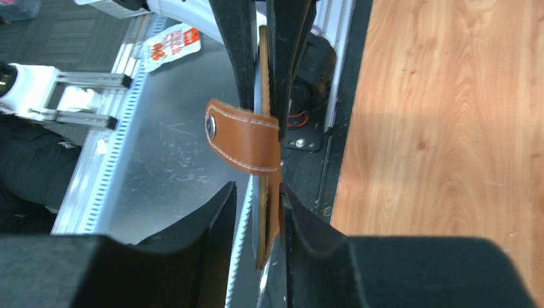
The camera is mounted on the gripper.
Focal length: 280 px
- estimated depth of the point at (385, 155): 44.4 centimeters
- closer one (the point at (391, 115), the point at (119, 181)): the point at (391, 115)
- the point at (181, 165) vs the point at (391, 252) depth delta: 53.4 centimeters
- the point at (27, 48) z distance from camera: 249.1 centimeters
